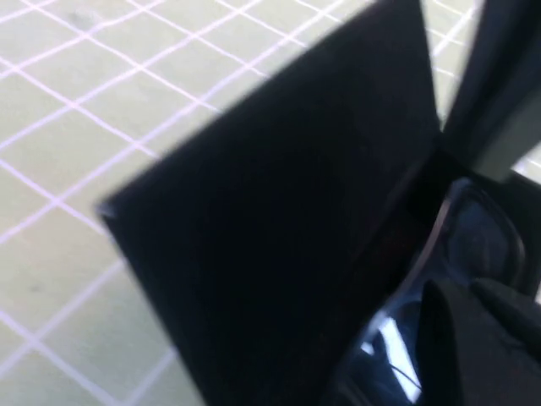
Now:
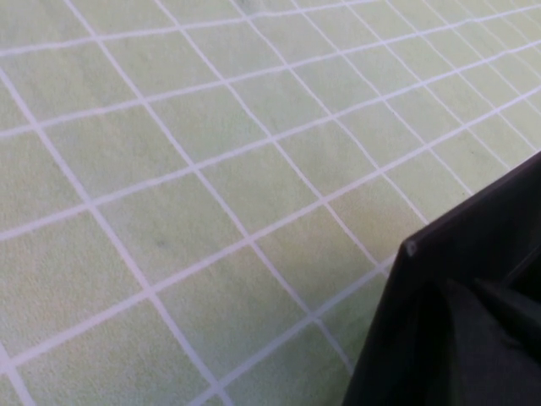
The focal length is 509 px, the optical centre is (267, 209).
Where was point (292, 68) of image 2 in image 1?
[145, 67]
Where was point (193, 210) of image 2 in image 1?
[63, 243]
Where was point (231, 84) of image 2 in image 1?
[80, 104]
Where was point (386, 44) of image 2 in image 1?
[242, 11]
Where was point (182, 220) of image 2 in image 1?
[51, 257]
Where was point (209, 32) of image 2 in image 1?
[47, 62]
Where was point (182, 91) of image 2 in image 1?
[28, 130]
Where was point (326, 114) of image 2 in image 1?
[190, 101]
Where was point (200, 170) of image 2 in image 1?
[63, 201]
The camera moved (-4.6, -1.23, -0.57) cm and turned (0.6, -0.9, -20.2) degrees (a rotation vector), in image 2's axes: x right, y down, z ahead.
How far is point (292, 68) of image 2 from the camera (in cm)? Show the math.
In image 1: (145, 67)
Lens distortion: small
With the camera's turn undone = (145, 67) rotated by (-0.6, 0.9, 20.2) degrees = (209, 41)
Disparity in x = 209 − 292 = -83 px
Pixels from centre = 209 − 267 = -58 px
Depth = (focal length × move right − pixels from centre × move ahead) ÷ disparity = (509 × (-4.6) − (-58) × (-0.57)) ÷ (-83) = (-2341.4 − 33.06) ÷ (-83) = -2374.46 ÷ (-83) = 28.6 cm
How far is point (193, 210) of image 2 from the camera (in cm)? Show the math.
In image 1: (63, 243)
Lens distortion: small
With the camera's turn undone = (63, 243) rotated by (-0.6, 0.9, 20.2) degrees = (72, 177)
Disparity in x = 72 − 193 = -121 px
Pixels from centre = 72 − 267 = -195 px
Depth = (focal length × move right − pixels from centre × move ahead) ÷ disparity = (509 × (-4.6) − (-195) × (-0.57)) ÷ (-121) = (-2341.4 − 111.15) ÷ (-121) = -2452.55 ÷ (-121) = 20.3 cm
